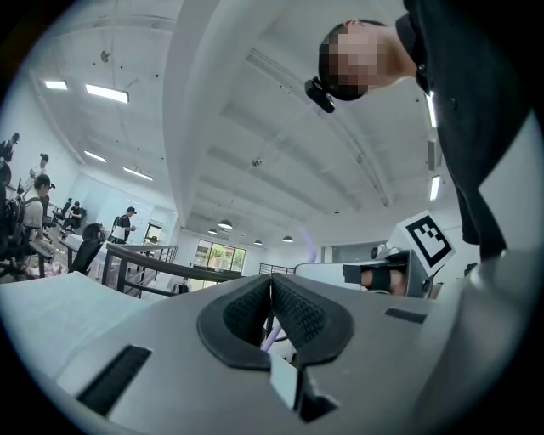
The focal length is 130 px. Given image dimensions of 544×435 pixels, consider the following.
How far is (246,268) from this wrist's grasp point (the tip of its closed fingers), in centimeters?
786.0

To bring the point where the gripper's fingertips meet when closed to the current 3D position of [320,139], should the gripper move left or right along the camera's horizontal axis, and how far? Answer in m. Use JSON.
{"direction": "right", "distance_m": 1.039}

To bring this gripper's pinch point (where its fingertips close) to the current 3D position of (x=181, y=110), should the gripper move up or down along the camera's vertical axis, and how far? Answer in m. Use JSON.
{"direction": "up", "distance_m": 0.929}

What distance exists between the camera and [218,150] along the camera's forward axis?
3.097 metres

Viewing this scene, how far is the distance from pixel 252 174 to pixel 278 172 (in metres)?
0.780

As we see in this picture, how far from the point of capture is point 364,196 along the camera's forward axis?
3974mm

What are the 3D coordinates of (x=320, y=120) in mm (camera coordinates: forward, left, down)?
(1785, -821, -1557)

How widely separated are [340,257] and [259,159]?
5.462m

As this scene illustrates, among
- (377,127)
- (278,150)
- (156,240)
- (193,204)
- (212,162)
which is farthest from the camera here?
(193,204)

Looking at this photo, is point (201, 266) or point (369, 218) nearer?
point (369, 218)

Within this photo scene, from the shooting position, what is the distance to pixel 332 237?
539.9cm

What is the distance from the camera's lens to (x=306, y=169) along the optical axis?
3.115 metres

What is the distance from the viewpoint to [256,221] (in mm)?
7594

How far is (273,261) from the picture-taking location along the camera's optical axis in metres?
7.565

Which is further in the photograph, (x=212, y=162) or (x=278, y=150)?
(x=212, y=162)

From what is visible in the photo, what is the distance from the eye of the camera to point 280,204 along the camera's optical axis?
5.498m

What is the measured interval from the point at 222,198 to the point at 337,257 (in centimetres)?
587.3

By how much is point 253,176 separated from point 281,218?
3311mm

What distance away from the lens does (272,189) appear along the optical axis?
4.521m

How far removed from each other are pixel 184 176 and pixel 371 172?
4.097 m

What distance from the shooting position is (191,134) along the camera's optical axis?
4.458ft

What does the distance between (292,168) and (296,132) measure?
115.5cm

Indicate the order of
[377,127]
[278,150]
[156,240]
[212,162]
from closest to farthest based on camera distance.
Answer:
[377,127]
[278,150]
[212,162]
[156,240]

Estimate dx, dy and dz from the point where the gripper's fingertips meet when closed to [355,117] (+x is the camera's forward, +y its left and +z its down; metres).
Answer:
(1.537, -1.442, -1.693)

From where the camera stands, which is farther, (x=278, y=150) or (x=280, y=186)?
(x=280, y=186)

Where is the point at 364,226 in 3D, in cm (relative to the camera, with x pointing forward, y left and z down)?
(443.4, -371.4, 51.4)

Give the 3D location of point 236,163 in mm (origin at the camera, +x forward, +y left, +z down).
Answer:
(3425, 956, -1413)
